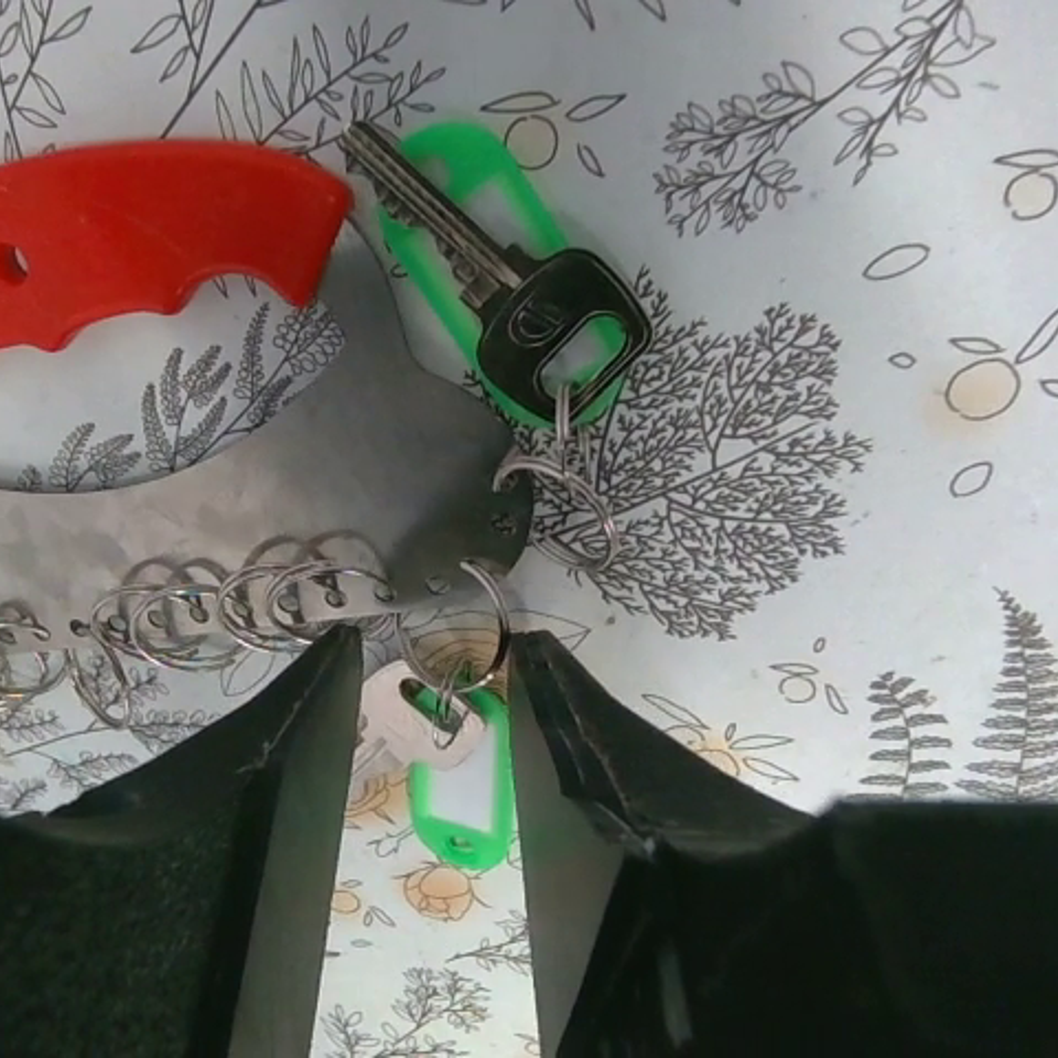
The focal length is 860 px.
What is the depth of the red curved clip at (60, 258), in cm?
13.4
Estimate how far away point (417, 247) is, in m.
0.127
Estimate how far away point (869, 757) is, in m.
0.152
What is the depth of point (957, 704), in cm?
14.3
